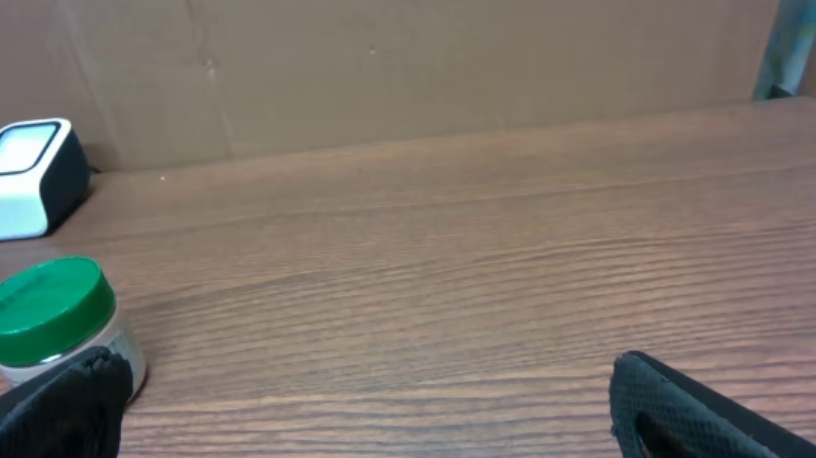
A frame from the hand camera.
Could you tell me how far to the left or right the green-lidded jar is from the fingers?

0.178 meters left

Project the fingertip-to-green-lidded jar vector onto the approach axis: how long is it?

Around 0.138 meters

